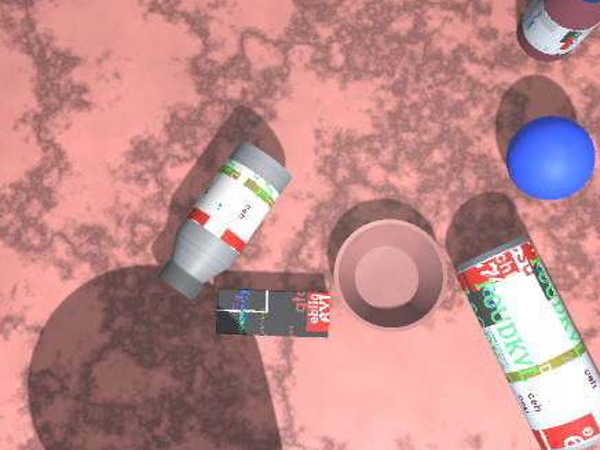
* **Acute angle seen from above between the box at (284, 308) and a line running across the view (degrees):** 2
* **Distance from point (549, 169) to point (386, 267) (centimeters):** 12.6
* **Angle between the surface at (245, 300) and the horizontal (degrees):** 0
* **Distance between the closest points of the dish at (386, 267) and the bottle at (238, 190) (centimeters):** 5.4
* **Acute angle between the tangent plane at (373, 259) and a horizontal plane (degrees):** 1
